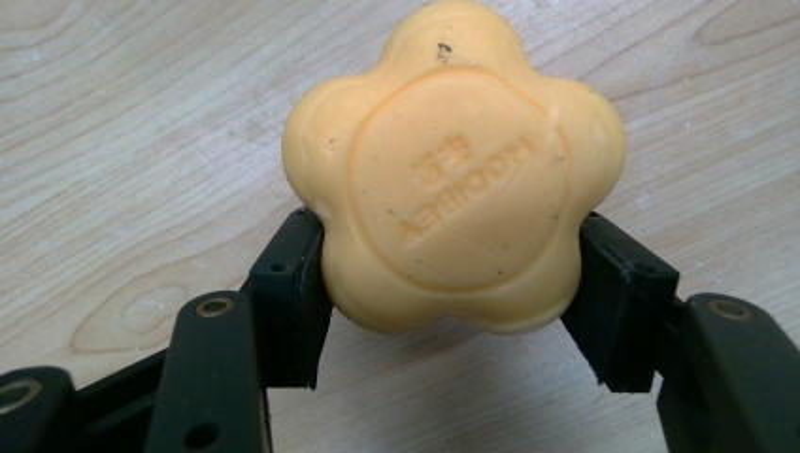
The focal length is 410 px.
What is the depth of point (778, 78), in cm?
11.5
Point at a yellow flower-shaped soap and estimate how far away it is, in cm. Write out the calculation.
Position in the image: (453, 153)
Endpoints: (347, 313), (535, 74)
Apparent size = √((535 - 347)² + (313 - 74)²) = 304 px
True size ≈ 5.2 cm
Distance from the camera = focal length · true size / apparent size = 410 · 5.2 / 304 = 7.0 cm
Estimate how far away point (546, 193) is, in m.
0.065
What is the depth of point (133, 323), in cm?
13.3
